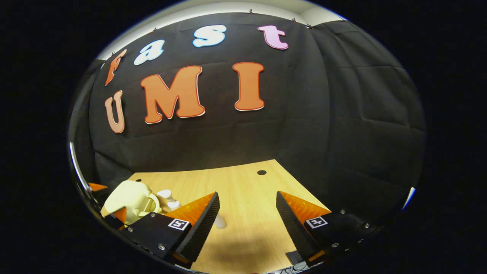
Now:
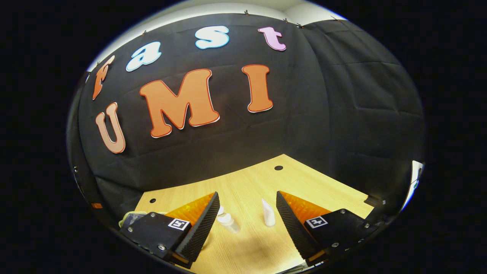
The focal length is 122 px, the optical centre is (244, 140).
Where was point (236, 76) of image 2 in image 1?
[227, 74]
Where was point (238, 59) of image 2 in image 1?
[231, 57]
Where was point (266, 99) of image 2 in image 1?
[257, 98]
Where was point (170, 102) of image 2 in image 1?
[163, 94]
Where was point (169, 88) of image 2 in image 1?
[163, 81]
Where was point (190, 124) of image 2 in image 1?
[177, 115]
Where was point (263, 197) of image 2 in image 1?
[228, 198]
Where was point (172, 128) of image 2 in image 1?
[162, 117]
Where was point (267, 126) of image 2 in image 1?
[255, 126]
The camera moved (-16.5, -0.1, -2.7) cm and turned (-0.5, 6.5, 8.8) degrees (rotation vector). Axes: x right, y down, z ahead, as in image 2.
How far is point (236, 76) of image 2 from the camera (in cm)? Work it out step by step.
In image 1: (227, 74)
Lens distortion: too large to triangulate
Estimated depth ≈ 54.1 cm
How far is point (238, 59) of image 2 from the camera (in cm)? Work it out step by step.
In image 1: (231, 57)
Lens distortion: too large to triangulate
Estimated depth ≈ 50.5 cm
